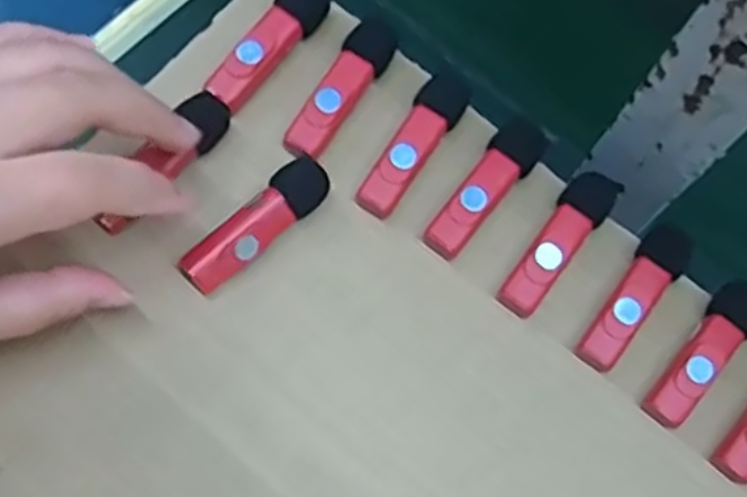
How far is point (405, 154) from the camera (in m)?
0.332
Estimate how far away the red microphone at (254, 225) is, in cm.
32.7
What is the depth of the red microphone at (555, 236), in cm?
33.6
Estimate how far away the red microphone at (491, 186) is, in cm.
33.9
